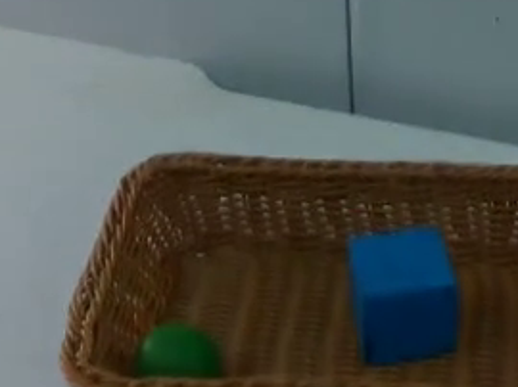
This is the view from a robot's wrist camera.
Q1. What is the depth value of the blue cube at [403, 286]? A rough figure will do.
A1. 23 inches

Q2. What is the depth value of the green ball at [173, 351]? A rough figure will do.
A2. 23 inches

Q3. What is the depth value of the basket at [225, 246]? A rough figure will do.
A3. 28 inches

Q4. In this image, is the blue cube at [403, 286] narrower than 1 inch?
A4. No

Q5. What is the true 3D distance from the blue cube at [403, 286] to the basket at [225, 246]? A rough figure will do.
A5. 6 inches

